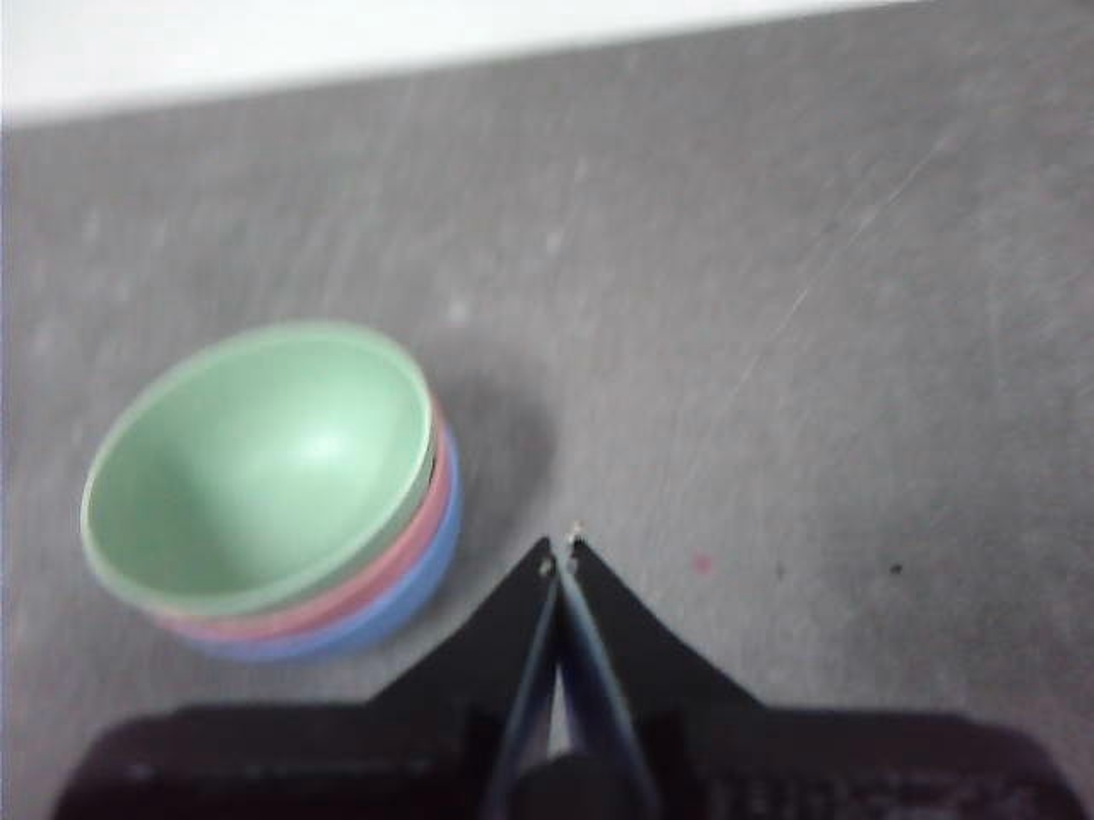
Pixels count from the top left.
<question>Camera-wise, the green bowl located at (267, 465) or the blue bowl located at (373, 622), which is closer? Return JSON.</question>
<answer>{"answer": "blue bowl"}</answer>
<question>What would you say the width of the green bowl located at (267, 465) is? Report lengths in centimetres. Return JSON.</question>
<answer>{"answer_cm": 14.8}</answer>
